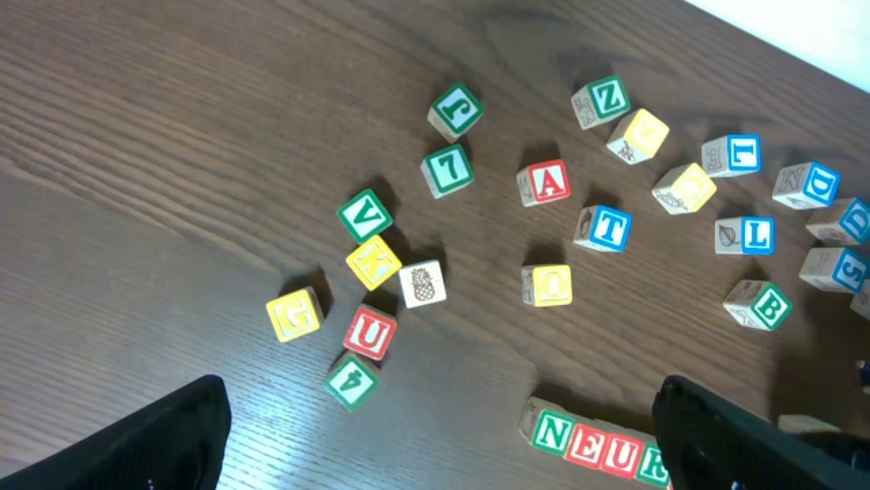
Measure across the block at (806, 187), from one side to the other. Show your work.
True span ≈ 3.9 cm
Opposite edges: (806, 164), (806, 208)
Apparent span = 208 - 164 = 44 px
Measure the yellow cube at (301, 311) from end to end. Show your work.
True span ≈ 3.5 cm
Opposite edges: (272, 323), (320, 305)
Apparent span = √((320 - 272)² + (323 - 305)²) = 51 px
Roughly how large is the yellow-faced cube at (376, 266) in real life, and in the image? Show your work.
True span ≈ 3.0 cm
Opposite edges: (360, 246), (386, 278)
Apparent span = √((386 - 360)² + (278 - 246)²) = 41 px
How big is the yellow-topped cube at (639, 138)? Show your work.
True span ≈ 3.6 cm
Opposite edges: (620, 124), (656, 151)
Apparent span = √((656 - 620)² + (151 - 124)²) = 45 px
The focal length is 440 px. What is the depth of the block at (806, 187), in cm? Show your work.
Depth = focal length · true span / apparent span = 440 · 3.9 / 44 = 39.0 cm
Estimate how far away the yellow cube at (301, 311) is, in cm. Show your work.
Depth = focal length · true span / apparent span = 440 · 3.5 / 51 = 30.2 cm
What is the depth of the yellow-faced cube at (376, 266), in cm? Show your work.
Depth = focal length · true span / apparent span = 440 · 3.0 / 41 = 32.2 cm
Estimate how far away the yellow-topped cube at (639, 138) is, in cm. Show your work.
Depth = focal length · true span / apparent span = 440 · 3.6 / 45 = 35.2 cm
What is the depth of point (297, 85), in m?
0.346
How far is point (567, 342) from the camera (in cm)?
37.0
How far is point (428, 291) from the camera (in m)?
0.325
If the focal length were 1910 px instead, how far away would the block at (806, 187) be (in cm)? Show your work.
Depth = focal length · true span / apparent span = 1910 · 3.9 / 44 = 169.3 cm
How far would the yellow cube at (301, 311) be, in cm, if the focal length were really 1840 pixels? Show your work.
Depth = focal length · true span / apparent span = 1840 · 3.5 / 51 = 126.3 cm
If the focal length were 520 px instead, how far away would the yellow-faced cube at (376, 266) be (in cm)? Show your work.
Depth = focal length · true span / apparent span = 520 · 3.0 / 41 = 38.0 cm
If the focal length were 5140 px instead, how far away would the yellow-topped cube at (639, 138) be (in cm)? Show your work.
Depth = focal length · true span / apparent span = 5140 · 3.6 / 45 = 411.2 cm
